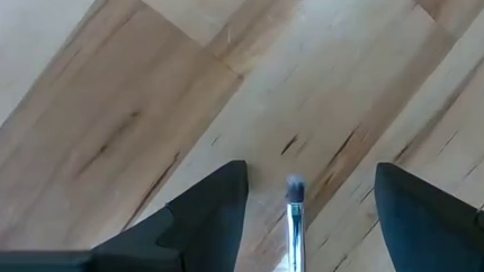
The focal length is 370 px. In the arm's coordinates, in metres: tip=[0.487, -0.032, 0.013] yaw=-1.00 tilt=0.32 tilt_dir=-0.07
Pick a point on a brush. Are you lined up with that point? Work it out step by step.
Brush: pixel (294, 244)
Going straight down, the gripper lands at: (316, 181)
Gap right in the image ~ -0.006 m
Gap up in the image ~ -0.020 m
Image right, in the arm's axes = (cos(yaw), sin(yaw)) = (cos(-1.00), sin(-1.00)) = (0.540, -0.841)
Image up, in the arm's axes = (-sin(yaw), cos(yaw)) = (0.841, 0.540)
Move = gap right * image right + gap up * image up = -0.006 * (0.540, -0.841) + (-0.020) * (0.841, 0.540) = (-0.020, -0.006) m
Target = tip + move = (0.487, -0.032) + (-0.020, -0.006) = (0.467, -0.038) m
Length of the move = sqrt((-0.020)**2 + (-0.006)**2) = 0.021 m
Lined up (within 0.02 m)? 0.021 >= 0.02, so no
